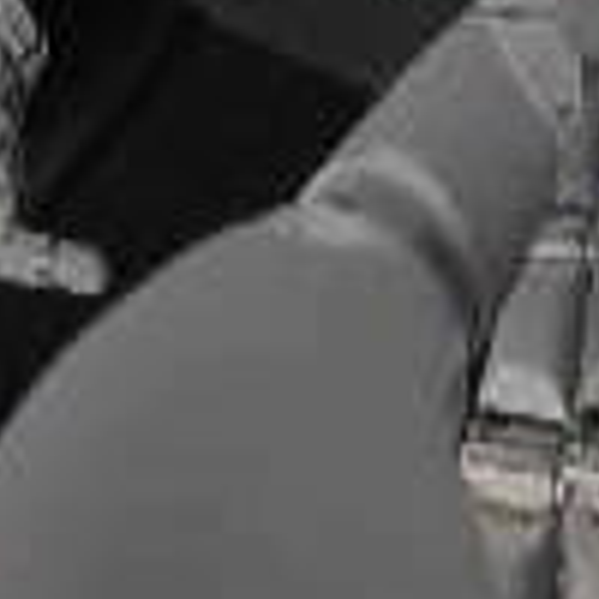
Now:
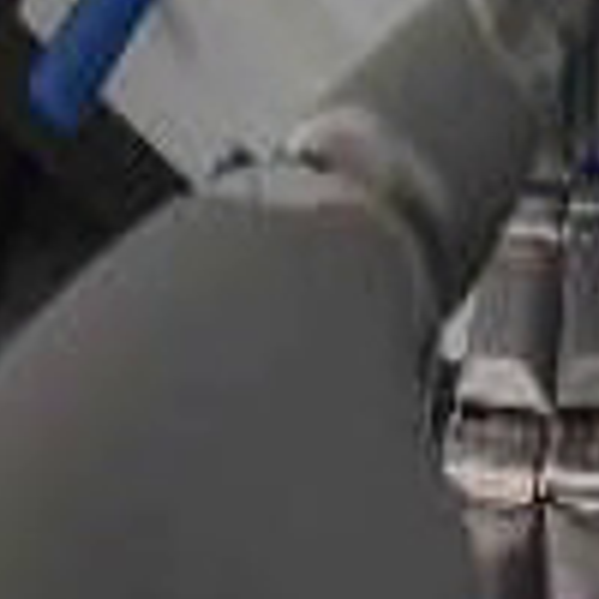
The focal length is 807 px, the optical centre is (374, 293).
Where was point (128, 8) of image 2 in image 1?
out of view
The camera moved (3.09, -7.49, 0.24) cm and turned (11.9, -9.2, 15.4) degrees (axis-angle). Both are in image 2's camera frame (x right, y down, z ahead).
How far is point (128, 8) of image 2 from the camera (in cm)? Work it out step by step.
Match in image 1: out of view, so can't triangulate
Depth by eye ≈ 17.8 cm
